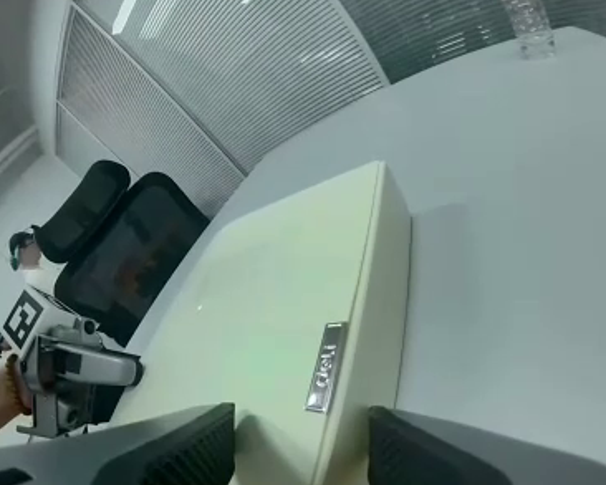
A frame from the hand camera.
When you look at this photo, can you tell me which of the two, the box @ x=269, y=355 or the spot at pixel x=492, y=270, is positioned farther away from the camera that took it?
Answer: the spot at pixel x=492, y=270
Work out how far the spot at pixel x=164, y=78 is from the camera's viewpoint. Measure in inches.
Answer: 45 in
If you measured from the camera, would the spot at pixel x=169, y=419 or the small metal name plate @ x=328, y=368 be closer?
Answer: the spot at pixel x=169, y=419
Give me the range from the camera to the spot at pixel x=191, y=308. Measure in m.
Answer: 0.15 m
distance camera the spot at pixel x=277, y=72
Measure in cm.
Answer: 99 cm
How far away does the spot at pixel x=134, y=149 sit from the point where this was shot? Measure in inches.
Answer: 63 in
